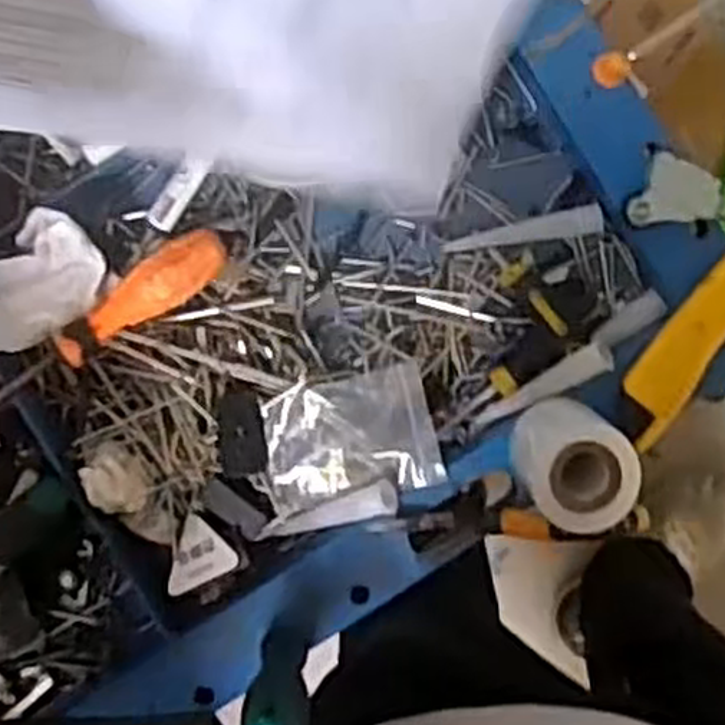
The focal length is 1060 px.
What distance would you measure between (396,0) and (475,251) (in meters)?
0.17

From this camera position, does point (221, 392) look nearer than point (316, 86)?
No

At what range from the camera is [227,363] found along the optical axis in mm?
623

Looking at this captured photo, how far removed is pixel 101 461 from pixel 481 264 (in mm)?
247

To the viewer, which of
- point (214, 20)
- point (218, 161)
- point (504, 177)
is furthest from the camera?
point (504, 177)

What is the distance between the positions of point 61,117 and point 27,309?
11.8 cm

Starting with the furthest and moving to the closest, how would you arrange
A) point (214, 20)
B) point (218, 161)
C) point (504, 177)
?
point (504, 177) → point (218, 161) → point (214, 20)

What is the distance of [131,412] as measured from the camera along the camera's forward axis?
2.061ft

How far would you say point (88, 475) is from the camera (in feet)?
1.99

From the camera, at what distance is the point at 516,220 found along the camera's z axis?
63.4 cm

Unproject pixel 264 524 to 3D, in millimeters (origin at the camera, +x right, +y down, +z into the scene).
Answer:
(-55, 91, 630)

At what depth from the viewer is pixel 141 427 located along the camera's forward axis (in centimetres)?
62.7

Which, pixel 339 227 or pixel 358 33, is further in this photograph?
pixel 339 227

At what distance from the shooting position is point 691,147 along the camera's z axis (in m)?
1.31

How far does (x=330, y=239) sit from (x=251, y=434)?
123 millimetres

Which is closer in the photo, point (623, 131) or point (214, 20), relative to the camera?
point (214, 20)

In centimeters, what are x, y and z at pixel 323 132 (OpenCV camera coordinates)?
(-2.2, -13.0, 58.7)

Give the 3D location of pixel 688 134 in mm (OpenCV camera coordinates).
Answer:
(418, -292, 1312)

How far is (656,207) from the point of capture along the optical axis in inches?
23.06

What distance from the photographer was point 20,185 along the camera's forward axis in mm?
620

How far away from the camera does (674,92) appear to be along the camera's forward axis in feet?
4.26

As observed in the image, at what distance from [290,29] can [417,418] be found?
0.757ft

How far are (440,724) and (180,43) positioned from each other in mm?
367
